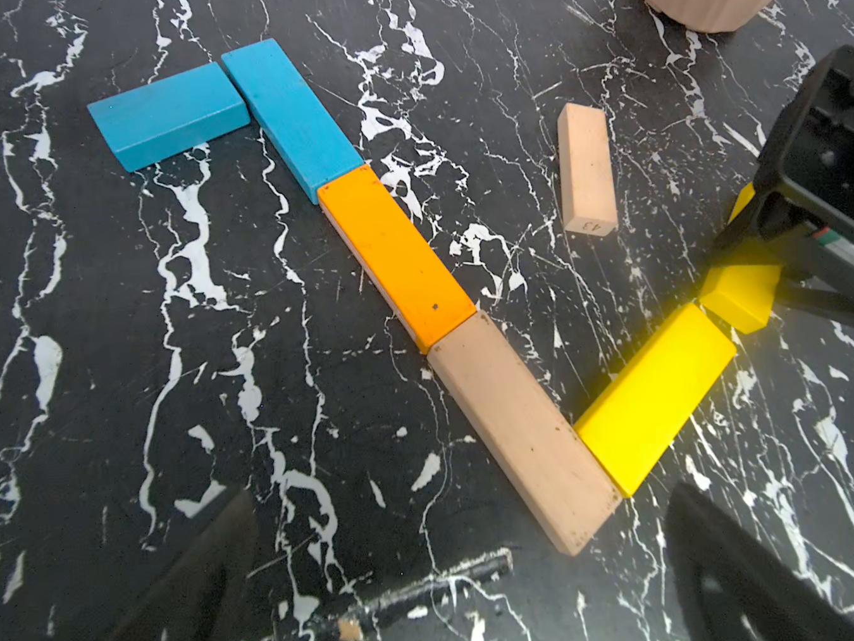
In reality, the teal head plank at (319, 156) is 30 mm wide.
The range from the camera to the yellow block at (636, 417) is 178 mm.
The true width of the tan block at (560, 480) is 31 mm.
Measured from the camera, the tan block at (560, 480) is 164 mm away.
